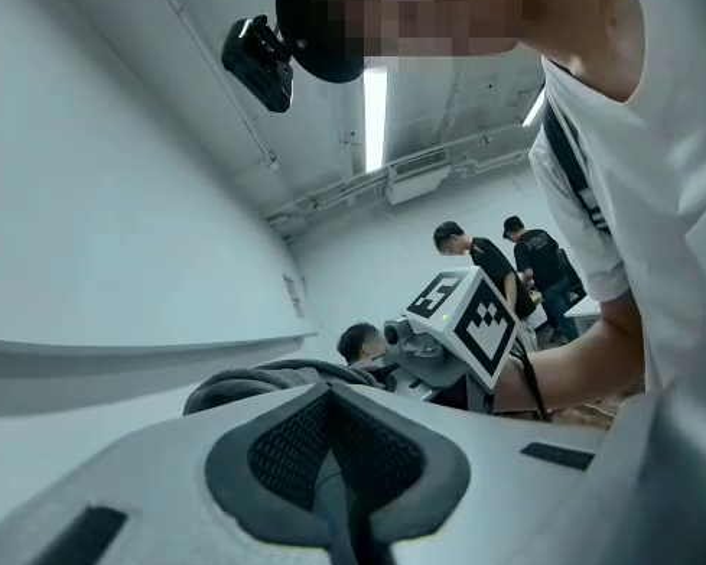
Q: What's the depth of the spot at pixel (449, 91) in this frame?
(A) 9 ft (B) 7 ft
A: B
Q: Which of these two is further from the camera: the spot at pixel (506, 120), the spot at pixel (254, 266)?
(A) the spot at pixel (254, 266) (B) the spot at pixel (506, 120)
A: B
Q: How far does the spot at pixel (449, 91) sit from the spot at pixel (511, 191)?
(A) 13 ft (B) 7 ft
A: B
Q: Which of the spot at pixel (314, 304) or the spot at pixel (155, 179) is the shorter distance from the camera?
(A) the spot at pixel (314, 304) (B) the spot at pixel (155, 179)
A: B
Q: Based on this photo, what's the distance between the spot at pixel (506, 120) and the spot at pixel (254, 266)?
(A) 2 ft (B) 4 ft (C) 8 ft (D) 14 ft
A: D
